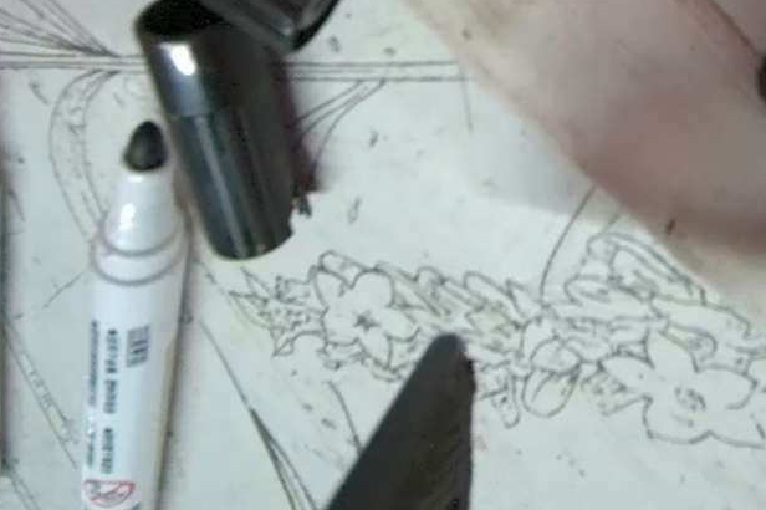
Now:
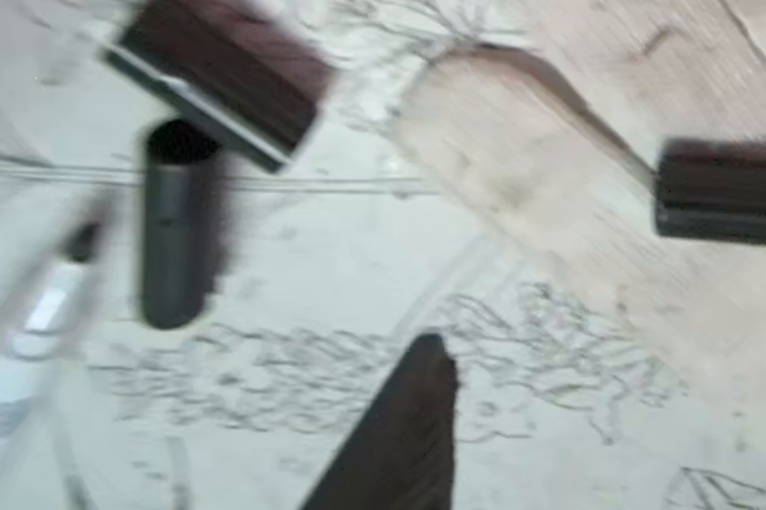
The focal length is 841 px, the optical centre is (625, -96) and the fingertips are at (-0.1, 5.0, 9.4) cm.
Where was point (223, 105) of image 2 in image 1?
out of view
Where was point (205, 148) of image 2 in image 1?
[201, 19]
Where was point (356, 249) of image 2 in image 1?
[459, 161]
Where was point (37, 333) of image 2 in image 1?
[124, 254]
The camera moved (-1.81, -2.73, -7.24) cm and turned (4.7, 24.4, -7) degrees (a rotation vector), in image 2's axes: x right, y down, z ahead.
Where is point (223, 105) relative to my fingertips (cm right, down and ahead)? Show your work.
In image 1: out of view, so can't triangulate
Depth by eye ≈ 13.9 cm
Right of the camera ≈ -6.6 cm
Down from the camera ≈ 3.1 cm
Offset = (right, down, depth) − fingertips = (-6.6, 3.1, 13.9) − (-0.1, 5.0, 9.4) = (-6.5, -1.9, 4.5) cm
Between the fingers? no
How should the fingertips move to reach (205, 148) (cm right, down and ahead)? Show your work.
In image 1: (201, 19)
Lens distortion: small
With the camera's turn undone = (201, 19) rotated by (-4.7, -24.4, 7) degrees = (-458, 52)
Parallax in x = -458 − 205 = -663 px
Pixels from centre = -458 − 625 = -1083 px
Depth = (focal length × move right − pixels from centre × move ahead) / parallax = (841 × (-1.81) − (-1083) × (-7.24)) / (-663) = (-1522.21 − 7840.92) / (-663) = -9363.13 / (-663) = 14.1 cm
Right of the camera ≈ -7.0 cm
Down from the camera ≈ 3.8 cm
Offset = (right, down, depth) − fingertips = (-7.0, 3.8, 14.1) − (-0.1, 5.0, 9.4) = (-6.9, -1.2, 4.7) cm
Between the fingers? no
